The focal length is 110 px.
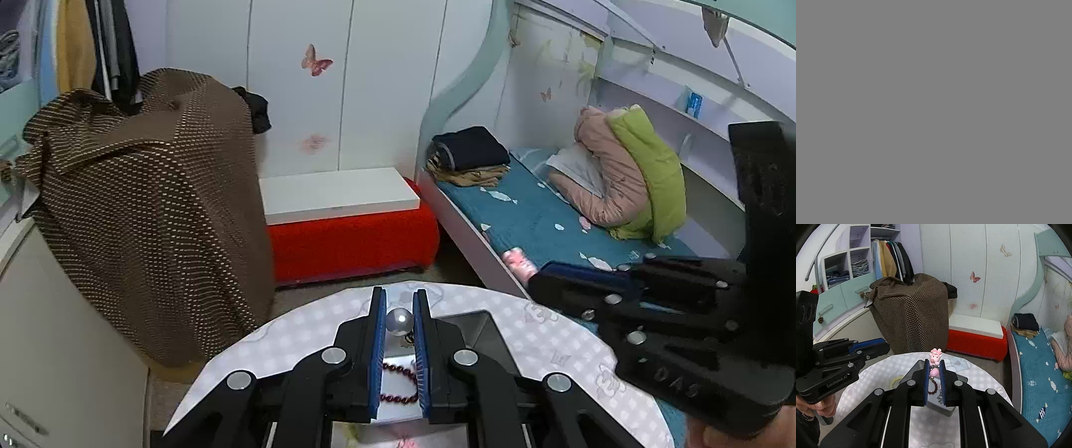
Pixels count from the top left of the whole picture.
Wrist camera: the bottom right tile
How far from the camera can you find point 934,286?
0.779 meters

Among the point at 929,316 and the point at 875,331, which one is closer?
the point at 929,316

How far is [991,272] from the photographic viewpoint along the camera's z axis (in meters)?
0.859

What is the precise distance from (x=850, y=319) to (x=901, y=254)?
2.817ft

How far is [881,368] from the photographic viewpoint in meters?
0.347

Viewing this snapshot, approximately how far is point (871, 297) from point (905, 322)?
1.243 ft

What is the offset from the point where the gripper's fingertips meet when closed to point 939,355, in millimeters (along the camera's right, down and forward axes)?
(7, -12, 8)

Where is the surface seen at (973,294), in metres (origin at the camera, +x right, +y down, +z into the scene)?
(0.460, -0.486, 1.103)

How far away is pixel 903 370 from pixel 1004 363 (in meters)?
1.234

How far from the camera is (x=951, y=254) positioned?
912mm

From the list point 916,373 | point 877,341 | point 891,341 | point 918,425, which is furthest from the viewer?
point 891,341

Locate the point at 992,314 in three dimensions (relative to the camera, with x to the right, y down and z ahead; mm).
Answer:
(709, -262, 1141)

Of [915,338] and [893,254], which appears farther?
[893,254]

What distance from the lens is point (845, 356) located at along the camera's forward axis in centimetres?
8.8

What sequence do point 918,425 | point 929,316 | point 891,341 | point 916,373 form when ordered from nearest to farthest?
point 916,373 → point 918,425 → point 929,316 → point 891,341

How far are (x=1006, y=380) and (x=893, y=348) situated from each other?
1.239 metres

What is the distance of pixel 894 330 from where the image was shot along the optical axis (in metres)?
0.845

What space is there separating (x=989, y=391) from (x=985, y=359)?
4.188 feet

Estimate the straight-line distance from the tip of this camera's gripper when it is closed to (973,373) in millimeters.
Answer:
230

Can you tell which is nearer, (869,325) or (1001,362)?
(869,325)

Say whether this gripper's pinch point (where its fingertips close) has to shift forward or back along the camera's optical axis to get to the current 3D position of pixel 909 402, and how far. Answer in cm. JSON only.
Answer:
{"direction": "back", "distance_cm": 6.9}

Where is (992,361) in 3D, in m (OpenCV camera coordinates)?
(0.709, 0.308, 1.124)

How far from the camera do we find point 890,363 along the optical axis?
0.363 metres

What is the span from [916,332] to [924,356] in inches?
12.86

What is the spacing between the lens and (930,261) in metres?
1.039

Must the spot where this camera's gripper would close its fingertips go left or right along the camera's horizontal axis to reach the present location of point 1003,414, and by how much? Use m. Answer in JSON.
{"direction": "right", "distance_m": 0.045}

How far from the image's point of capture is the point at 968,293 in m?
1.125
